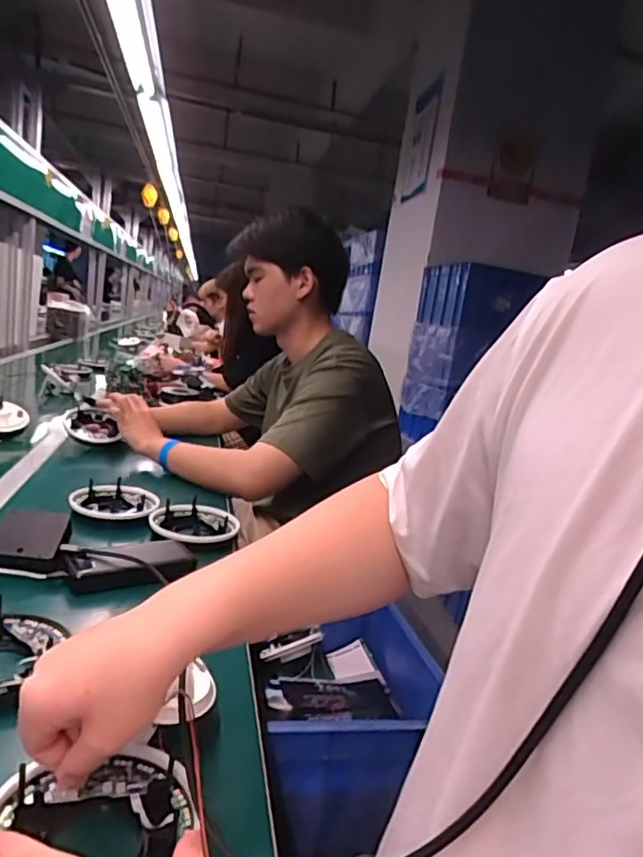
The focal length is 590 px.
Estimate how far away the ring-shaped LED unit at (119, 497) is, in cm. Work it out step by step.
Endpoints: (67, 500), (159, 499)
Real size ≈ 14.9 cm
Size in pixels = sqrt((159 - 67)^2 + (500 - 499)^2) = 92 px
Distance = focal length * real size / size in pixels = 590 * 14.9 / 92 = 95.6 cm
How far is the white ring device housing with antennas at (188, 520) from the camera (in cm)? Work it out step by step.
Endpoints: (152, 512), (237, 536)
Real size ≈ 13.6 cm
Size in pixels = sqrt((237 - 152)^2 + (536 - 512)^2) = 88 px
Distance = focal length * real size / size in pixels = 590 * 13.6 / 88 = 91.2 cm
